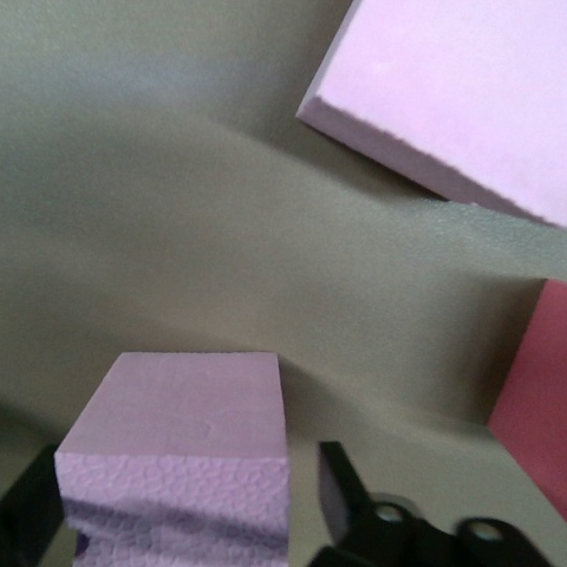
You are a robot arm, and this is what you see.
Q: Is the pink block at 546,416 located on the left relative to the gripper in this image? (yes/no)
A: no
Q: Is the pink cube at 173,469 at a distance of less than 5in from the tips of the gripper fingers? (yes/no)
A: yes
